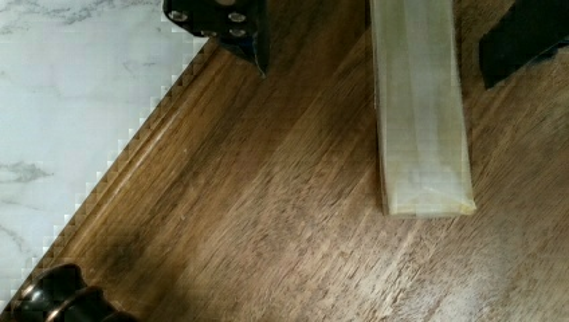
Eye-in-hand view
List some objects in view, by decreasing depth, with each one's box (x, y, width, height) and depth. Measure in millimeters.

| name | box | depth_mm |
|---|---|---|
| long pale yellow box | [370, 0, 106, 217] | 166 |
| dark glossy turned post | [12, 264, 125, 58] | 139 |

